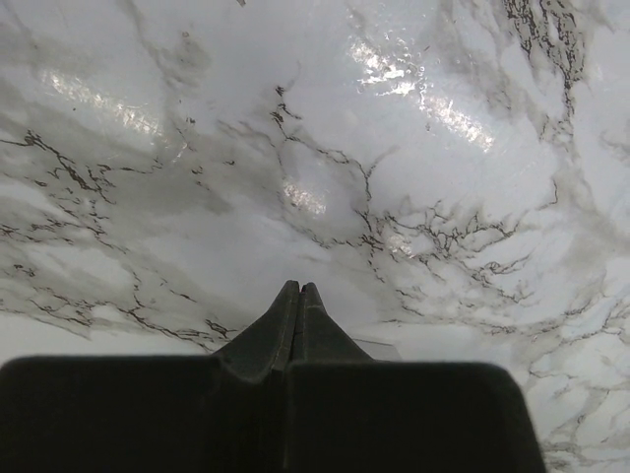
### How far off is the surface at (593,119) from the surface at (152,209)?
Around 21.0 cm.

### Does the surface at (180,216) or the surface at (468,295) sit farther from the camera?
The surface at (468,295).

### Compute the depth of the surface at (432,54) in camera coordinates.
Around 15.4 cm.

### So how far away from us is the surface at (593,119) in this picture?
Around 18.5 cm.

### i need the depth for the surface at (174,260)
Around 17.7 cm.

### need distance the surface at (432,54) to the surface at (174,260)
Around 14.2 cm.

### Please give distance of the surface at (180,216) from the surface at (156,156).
Around 2.8 cm.

